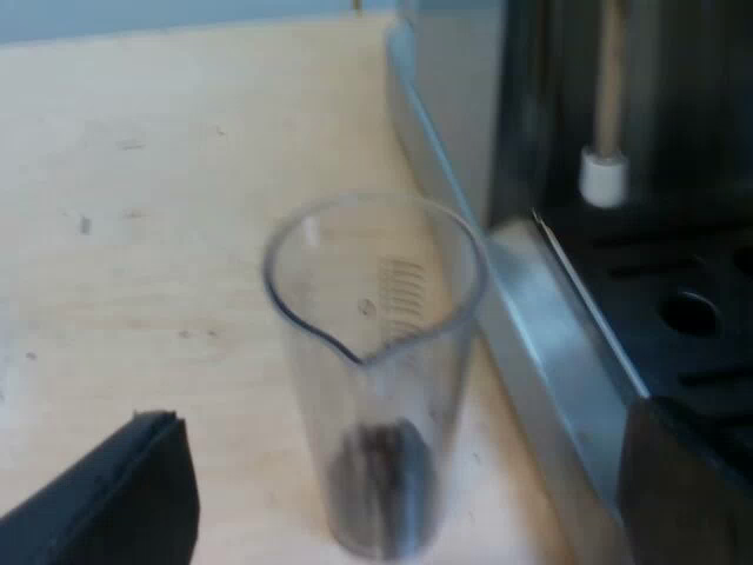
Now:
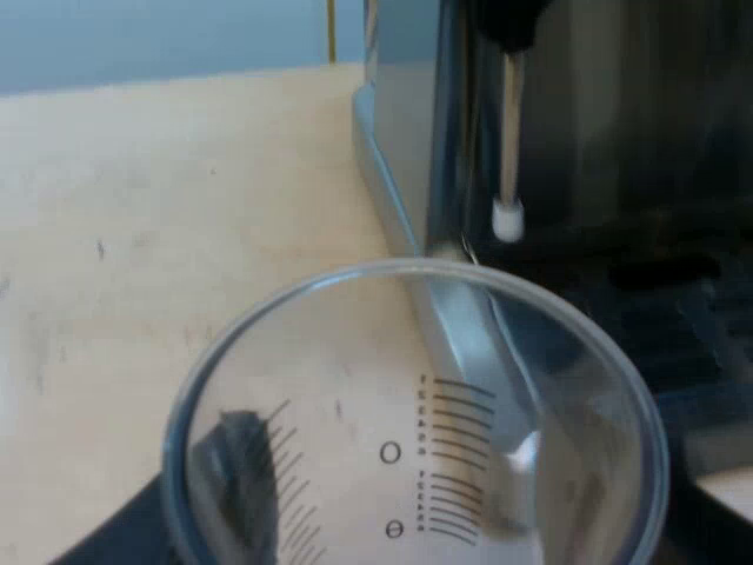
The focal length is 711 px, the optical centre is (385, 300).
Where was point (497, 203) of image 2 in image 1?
[588, 156]
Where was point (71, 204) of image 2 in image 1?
[52, 170]
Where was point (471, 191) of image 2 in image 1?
[552, 145]
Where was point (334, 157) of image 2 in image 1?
[363, 116]
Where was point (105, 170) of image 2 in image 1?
[94, 131]
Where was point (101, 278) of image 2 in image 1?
[84, 258]
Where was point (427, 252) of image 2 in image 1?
[489, 230]
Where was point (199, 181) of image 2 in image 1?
[204, 144]
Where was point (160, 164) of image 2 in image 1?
[159, 124]
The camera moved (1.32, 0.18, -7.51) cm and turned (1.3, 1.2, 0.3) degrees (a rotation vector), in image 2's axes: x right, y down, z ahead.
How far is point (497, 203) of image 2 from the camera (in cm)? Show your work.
Match in image 1: (588, 156)
Lens distortion: small
With the camera's turn undone = (588, 156) rotated by (-1.3, -1.2, -0.3) degrees = (570, 172)
Parallax in x = 570 - 497 = 73 px
Pixels from centre = 570 - 385 = 185 px
Depth = (focal length * move right - pixels from centre * move ahead) / parallax = (711 * 1.32 - 185 * (-7.51)) / 73 = (938.52 - (-1389.35)) / 73 = 2327.87 / 73 = 31.9 cm
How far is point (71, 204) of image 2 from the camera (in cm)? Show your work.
Match in image 1: (52, 170)
Lens distortion: small
With the camera's turn undone = (52, 170) rotated by (-1.3, -1.2, -0.3) degrees = (34, 187)
Parallax in x = 34 - 71 = -37 px
Pixels from centre = 34 - 385 = -351 px
Depth = (focal length * move right - pixels from centre * move ahead) / parallax = (711 * 1.32 - (-351) * (-7.51)) / (-37) = (938.52 - 2636.01) / (-37) = -1697.49 / (-37) = 45.9 cm
